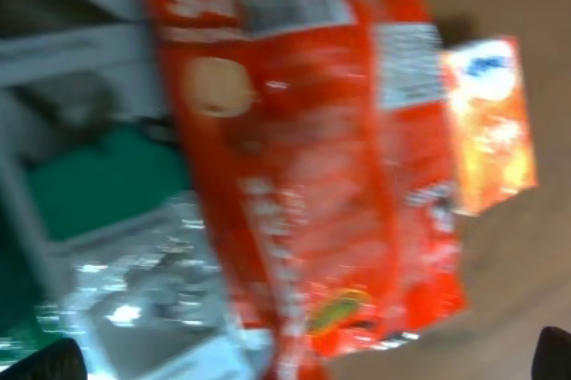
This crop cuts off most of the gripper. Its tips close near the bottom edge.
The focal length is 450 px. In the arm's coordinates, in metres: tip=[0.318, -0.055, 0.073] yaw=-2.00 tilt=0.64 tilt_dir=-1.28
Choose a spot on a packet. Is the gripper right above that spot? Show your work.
Packet: at (299, 52)
Spot straight below the gripper: (222, 318)
Offset right in the image ≈ 0.022 m
Offset up in the image ≈ 0.084 m
Image right, in the arm's axes = (cos(yaw), sin(yaw)) = (cos(-2.00), sin(-2.00)) = (-0.416, -0.909)
Image up, in the arm's axes = (-sin(yaw), cos(yaw)) = (0.909, -0.416)
Move = offset right × image right + offset up × image up = 0.022 × (-0.416, -0.909) + 0.084 × (0.909, -0.416) = (0.067, -0.055) m
New position = tip + move = (0.318, -0.055) + (0.067, -0.055) = (0.385, -0.110) m
Distance to move = √(0.067² + (-0.055)²) = 0.087 m
Lined up (within 0.02 m)? 0.087 ≥ 0.02, so no
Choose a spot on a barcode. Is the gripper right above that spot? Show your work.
Barcode: at (284, 8)
Spot straight below the gripper: (222, 318)
Offset right in the image ≈ 0.017 m
Offset up in the image ≈ 0.097 m
Image right, in the arm's axes = (cos(yaw), sin(yaw)) = (cos(-2.00), sin(-2.00)) = (-0.416, -0.909)
Image up, in the arm's axes = (-sin(yaw), cos(yaw)) = (0.909, -0.416)
Move = offset right × image right + offset up × image up = 0.017 × (-0.416, -0.909) + 0.097 × (0.909, -0.416) = (0.081, -0.056) m
New position = tip + move = (0.318, -0.055) + (0.081, -0.056) = (0.399, -0.111) m
Distance to move = √(0.081² + (-0.056)²) = 0.098 m
Lined up (within 0.02 m)? 0.098 ≥ 0.02, so no
